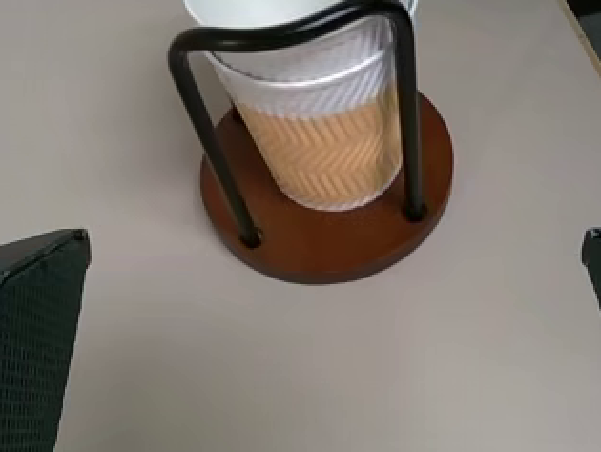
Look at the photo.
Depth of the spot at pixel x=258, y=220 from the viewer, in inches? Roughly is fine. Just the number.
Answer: 12
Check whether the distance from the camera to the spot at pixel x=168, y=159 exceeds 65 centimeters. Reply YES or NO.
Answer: NO
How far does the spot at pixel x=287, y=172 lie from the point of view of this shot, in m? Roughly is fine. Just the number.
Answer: 0.27
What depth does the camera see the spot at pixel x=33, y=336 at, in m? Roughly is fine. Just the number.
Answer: 0.08
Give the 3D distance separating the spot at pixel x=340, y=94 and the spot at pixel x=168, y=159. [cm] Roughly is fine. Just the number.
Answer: 12
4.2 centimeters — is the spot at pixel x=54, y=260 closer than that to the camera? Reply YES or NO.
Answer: NO
